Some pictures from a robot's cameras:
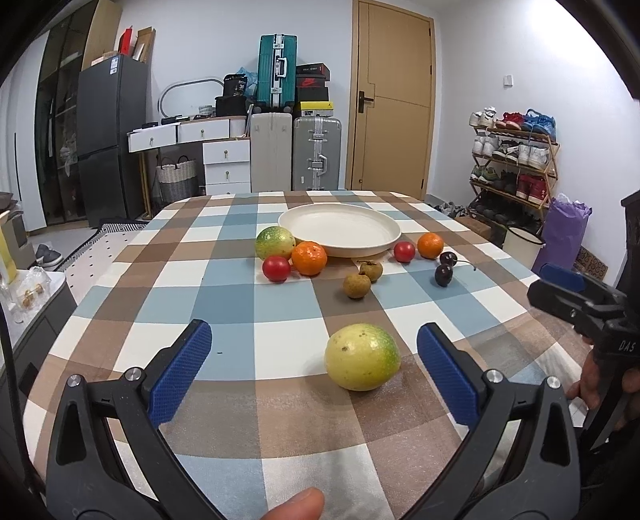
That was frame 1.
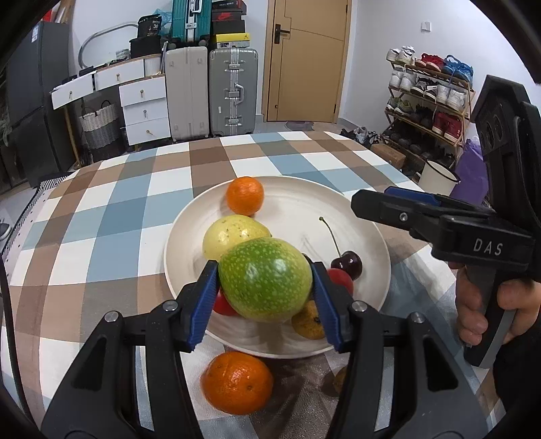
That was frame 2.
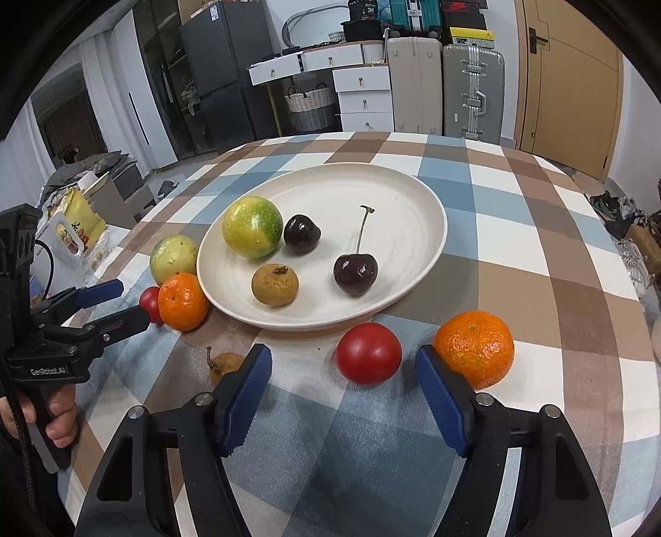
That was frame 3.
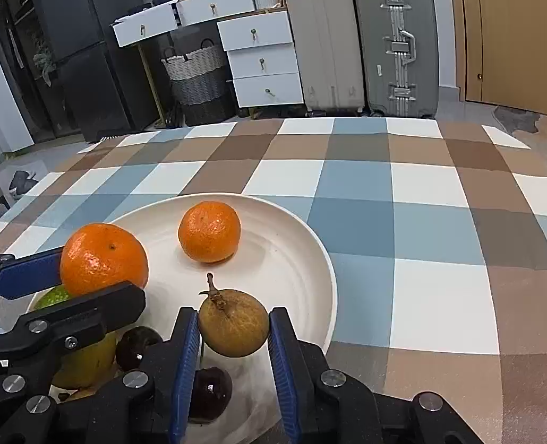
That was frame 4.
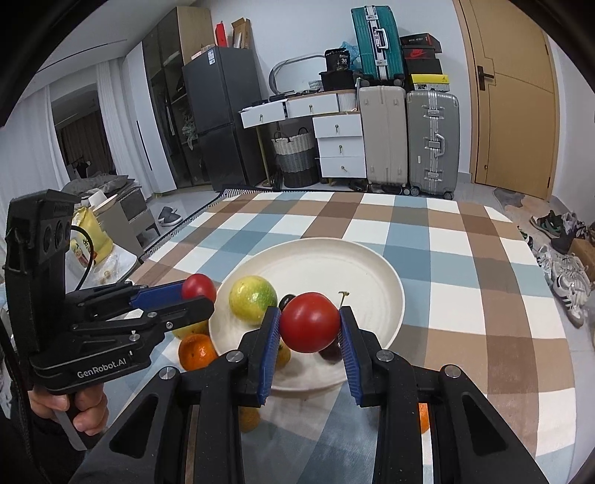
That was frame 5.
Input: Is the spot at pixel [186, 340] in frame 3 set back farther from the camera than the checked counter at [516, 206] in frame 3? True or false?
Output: false
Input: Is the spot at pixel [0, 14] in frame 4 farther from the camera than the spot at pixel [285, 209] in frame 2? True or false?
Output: true
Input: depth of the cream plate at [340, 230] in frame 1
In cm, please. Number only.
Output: 42.2
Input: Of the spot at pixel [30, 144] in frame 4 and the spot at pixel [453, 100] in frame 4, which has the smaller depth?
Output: spot at pixel [453, 100] in frame 4
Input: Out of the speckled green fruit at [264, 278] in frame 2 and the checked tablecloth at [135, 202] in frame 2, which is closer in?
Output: speckled green fruit
